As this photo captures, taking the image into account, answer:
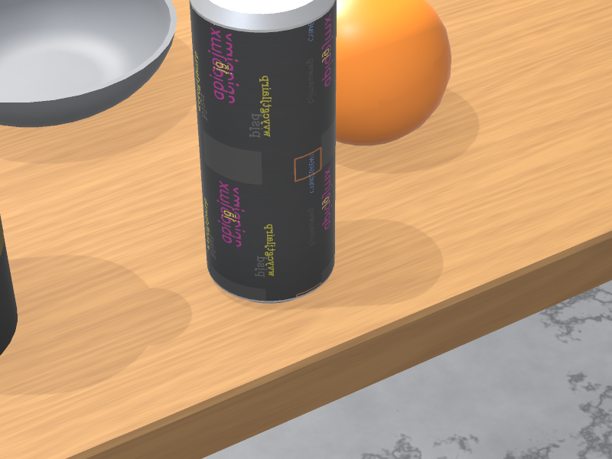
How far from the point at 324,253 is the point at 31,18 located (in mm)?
249

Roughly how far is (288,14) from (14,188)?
0.20 m

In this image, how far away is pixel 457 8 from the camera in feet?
2.49

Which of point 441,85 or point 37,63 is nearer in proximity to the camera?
point 441,85

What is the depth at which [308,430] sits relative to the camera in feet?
4.74

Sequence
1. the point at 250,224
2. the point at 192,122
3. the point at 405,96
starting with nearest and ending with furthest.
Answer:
the point at 250,224 < the point at 405,96 < the point at 192,122

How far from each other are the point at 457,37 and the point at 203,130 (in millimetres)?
242

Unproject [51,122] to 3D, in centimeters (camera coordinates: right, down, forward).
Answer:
(-11.6, -4.9, 64.8)

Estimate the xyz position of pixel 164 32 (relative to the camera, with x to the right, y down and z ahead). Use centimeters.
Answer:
(-6.9, -9.6, 69.2)

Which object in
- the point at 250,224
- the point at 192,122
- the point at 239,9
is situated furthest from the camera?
the point at 192,122

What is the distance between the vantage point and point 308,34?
1.634ft

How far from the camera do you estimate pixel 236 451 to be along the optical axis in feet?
4.67

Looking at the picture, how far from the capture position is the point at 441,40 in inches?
24.82

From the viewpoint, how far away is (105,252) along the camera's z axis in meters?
0.60

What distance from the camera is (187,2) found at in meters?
0.77

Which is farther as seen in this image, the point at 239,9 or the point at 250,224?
the point at 250,224

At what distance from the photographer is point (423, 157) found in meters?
0.65

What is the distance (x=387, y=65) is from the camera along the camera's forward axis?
61.2 centimetres

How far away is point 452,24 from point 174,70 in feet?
0.49

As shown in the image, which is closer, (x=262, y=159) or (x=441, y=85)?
(x=262, y=159)

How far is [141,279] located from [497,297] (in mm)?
148

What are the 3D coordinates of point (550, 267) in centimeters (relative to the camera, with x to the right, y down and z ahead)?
(10.3, 1.6, 59.8)

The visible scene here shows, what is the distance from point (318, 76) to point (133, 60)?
0.700ft
